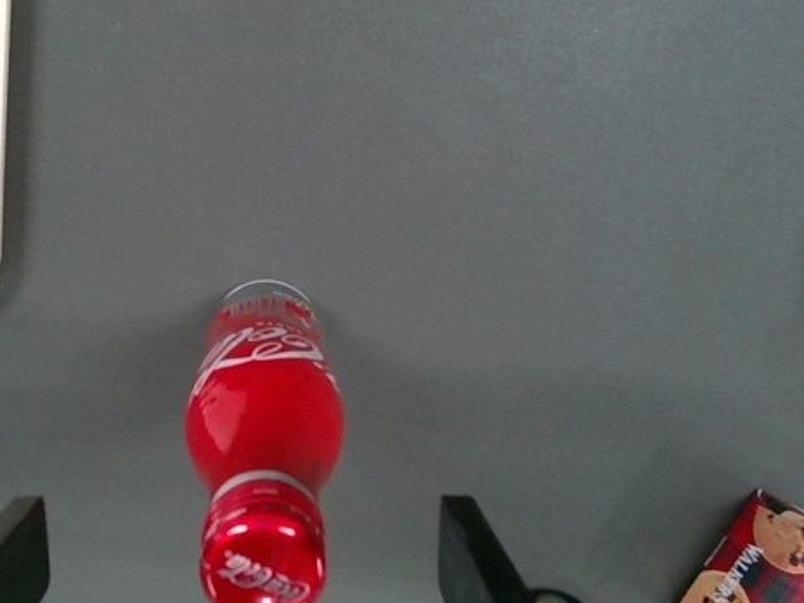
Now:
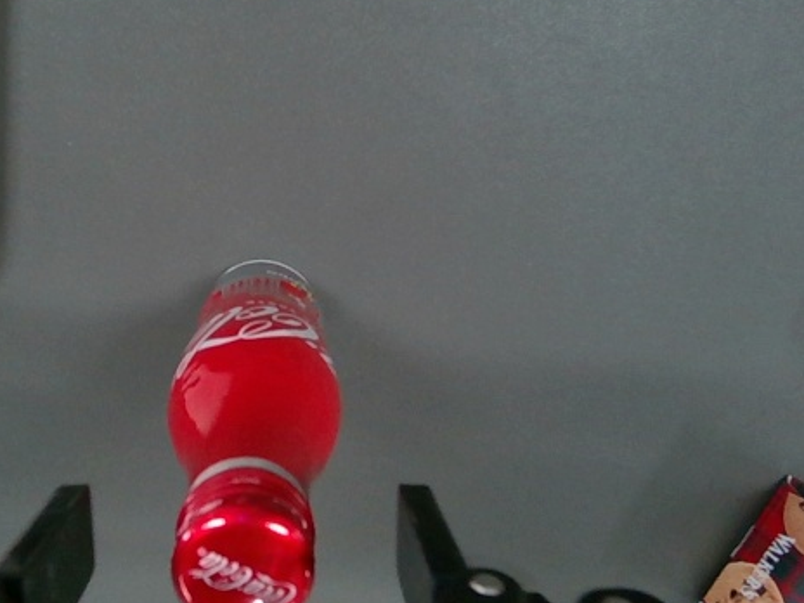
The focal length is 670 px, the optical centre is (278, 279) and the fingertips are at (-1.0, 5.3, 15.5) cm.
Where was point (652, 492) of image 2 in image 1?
[631, 503]
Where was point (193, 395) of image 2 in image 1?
[211, 412]
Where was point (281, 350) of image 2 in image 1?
[291, 371]
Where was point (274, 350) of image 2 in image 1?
[285, 371]
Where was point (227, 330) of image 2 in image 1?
[241, 350]
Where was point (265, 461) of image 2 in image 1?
[282, 474]
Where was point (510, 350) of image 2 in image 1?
[500, 367]
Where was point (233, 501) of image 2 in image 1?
[255, 509]
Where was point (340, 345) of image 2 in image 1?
[340, 362]
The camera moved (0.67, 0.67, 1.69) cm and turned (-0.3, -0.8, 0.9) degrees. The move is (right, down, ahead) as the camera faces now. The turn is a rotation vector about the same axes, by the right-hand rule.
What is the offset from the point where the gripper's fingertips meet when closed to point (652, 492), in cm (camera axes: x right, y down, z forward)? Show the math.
In image 1: (631, 503)
Lens distortion: small
Corrected for the turn = (631, 503) rotated by (0.3, 0.8, -0.9) degrees = (646, 495)
Parallax in x = 646 - 652 = -6 px, too small to triangulate
Depth by eye ≈ 32.8 cm
Right of the camera ≈ 18.5 cm
Down from the camera ≈ 10.6 cm
From the fingertips = (right, down, depth) - fingertips = (18.5, 10.6, 32.8) - (-1.0, 5.3, 15.5) = (19.5, 5.3, 17.3) cm
Would closing now pinch that exact spot? no
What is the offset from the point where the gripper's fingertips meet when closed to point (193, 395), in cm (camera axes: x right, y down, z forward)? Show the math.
In image 1: (211, 412)
Lens distortion: small
Corrected for the turn = (211, 412) rotated by (0.3, 0.8, -0.9) degrees = (223, 409)
Parallax in x = 223 - 193 = 30 px
Pixels from centre = 223 - 278 = -55 px
Depth = (focal length * move right - pixels from centre * move ahead) / parallax = (670 * 0.67 - (-55) * 1.69) / 30 = (448.9 - (-92.95)) / 30 = 541.85 / 30 = 18.1 cm
Right of the camera = (x - centre x) * depth / focal length = (193 - 278) * 18.1 / 670 = -2.3 cm
Down from the camera = (y - centre y) * depth / focal length = (395 - 279) * 18.1 / 670 = 3.1 cm
From the fingertips = (right, down, depth) - fingertips = (-2.3, 3.1, 18.1) - (-1.0, 5.3, 15.5) = (-1.3, -2.2, 2.6) cm
Would closing now pinch that exact spot? no
